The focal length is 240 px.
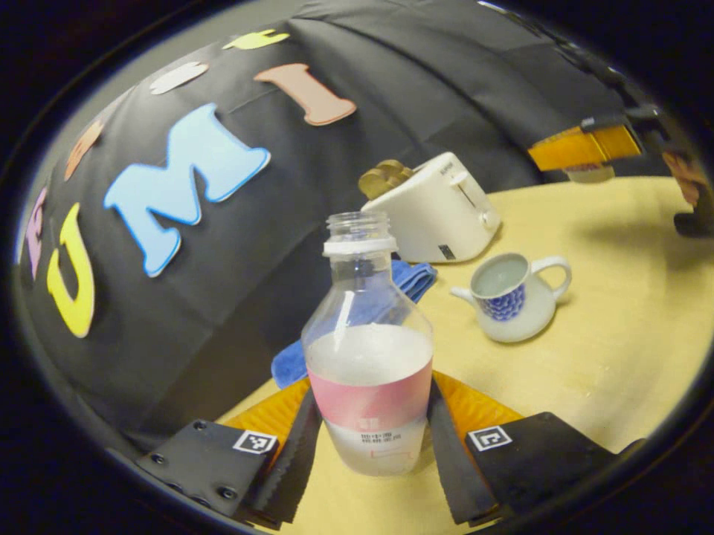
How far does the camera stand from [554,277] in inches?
7.97

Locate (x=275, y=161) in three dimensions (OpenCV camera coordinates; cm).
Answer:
(-16.7, -24.5, 42.0)

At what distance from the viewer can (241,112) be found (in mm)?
375

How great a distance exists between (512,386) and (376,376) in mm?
151

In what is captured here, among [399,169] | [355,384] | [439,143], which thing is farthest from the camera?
[439,143]

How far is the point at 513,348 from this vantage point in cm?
17.6

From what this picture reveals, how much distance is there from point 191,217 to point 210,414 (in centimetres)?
55.6

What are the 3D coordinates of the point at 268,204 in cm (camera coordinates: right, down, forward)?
(-17.2, -13.9, 42.7)

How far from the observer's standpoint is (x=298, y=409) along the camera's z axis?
9.1 centimetres

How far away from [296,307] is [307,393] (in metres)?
0.370

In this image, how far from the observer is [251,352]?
17.65 inches

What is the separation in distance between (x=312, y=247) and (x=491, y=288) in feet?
1.145

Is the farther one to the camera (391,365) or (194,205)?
(194,205)

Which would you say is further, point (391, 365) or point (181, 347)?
point (181, 347)

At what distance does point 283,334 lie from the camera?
0.464m

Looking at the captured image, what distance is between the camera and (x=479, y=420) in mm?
71

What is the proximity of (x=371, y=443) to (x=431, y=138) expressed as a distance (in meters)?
0.641

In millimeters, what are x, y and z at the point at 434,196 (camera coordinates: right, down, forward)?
(107, -113, 304)

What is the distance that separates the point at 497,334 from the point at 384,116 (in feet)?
1.808

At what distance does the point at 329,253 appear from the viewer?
0.100m

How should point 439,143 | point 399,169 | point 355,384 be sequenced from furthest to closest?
1. point 439,143
2. point 399,169
3. point 355,384

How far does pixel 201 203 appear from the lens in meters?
0.384
